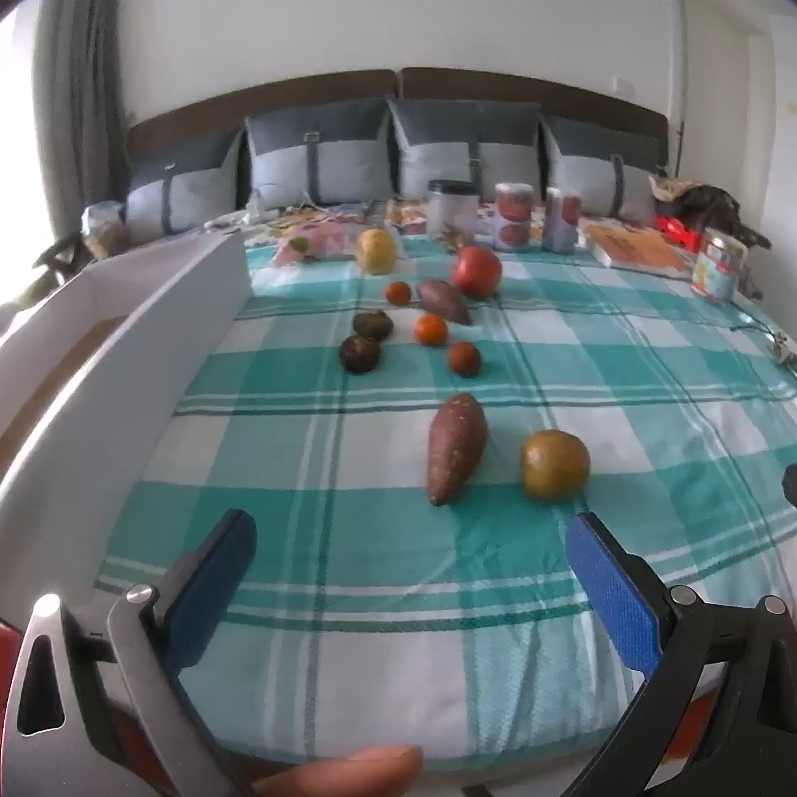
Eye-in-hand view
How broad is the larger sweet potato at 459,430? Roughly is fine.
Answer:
4 centimeters
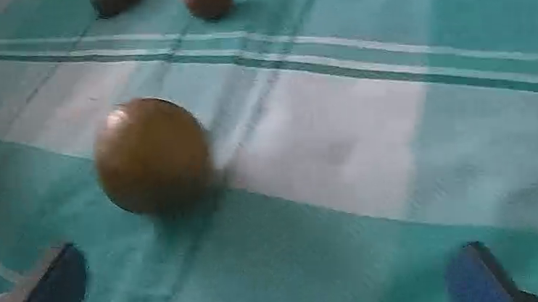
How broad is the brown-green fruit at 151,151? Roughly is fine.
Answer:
5 centimeters
